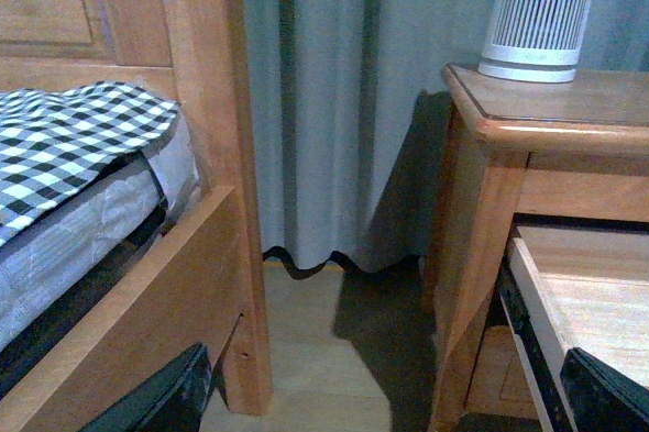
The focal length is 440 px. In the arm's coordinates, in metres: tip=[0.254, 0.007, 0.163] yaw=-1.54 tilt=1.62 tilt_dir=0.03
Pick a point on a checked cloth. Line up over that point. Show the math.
Checked cloth: pixel (54, 140)
Where the gripper would land: below the picture
Error right in the picture ≈ -0.215 m
Error up in the picture ≈ 0.240 m
Picture right, in the arm's axes = (cos(yaw), sin(yaw)) = (cos(-1.54), sin(-1.54)) = (0.031, -1.000)
Picture up, in the arm's axes = (-sin(yaw), cos(yaw)) = (1.000, 0.031)
Move = error right × picture right + error up × picture up = -0.215 × (0.031, -1.000) + 0.240 × (1.000, 0.031) = (0.233, 0.222) m
Target = tip + move = (0.254, 0.007) + (0.233, 0.222) = (0.487, 0.229) m
Distance to move = √(0.233² + 0.222²) = 0.322 m
Lined up before the move (within 0.02 m)? 0.322 ≥ 0.02, so no
